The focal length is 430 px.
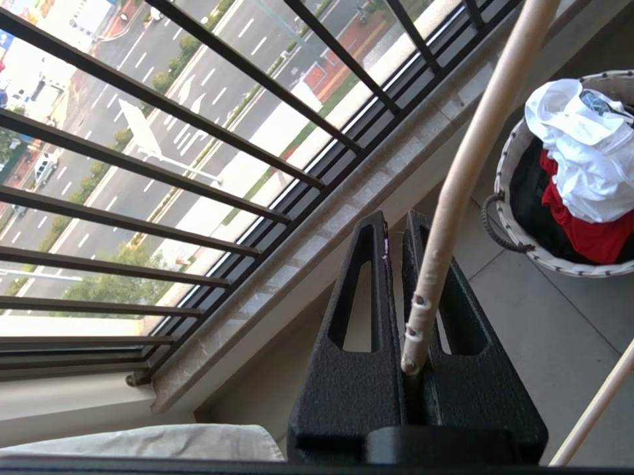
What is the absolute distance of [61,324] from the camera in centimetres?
109.9

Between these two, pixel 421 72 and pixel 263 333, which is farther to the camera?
pixel 263 333

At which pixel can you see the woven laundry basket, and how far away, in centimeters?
(620,267), 70.6 centimeters

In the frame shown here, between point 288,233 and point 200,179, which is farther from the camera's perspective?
point 288,233

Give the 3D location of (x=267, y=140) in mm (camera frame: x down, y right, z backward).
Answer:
(-207, -105, -937)

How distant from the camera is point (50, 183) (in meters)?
0.757

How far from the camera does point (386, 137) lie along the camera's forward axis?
3.414 feet

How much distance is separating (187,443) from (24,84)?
64.1 cm

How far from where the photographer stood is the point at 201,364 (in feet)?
4.250

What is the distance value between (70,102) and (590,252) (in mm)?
912

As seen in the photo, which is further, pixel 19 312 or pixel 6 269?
pixel 19 312

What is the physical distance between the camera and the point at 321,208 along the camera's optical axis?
1.142 metres

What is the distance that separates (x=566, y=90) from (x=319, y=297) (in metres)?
0.906

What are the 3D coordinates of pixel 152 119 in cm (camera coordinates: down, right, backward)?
(-20.1, -27.8, -76.4)

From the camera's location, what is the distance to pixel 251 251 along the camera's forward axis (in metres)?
1.138

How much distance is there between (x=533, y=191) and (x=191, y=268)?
84.5 cm

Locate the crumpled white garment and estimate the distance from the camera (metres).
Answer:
(600,158), 0.625 metres

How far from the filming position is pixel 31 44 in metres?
0.587

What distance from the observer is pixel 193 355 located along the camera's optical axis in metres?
1.313
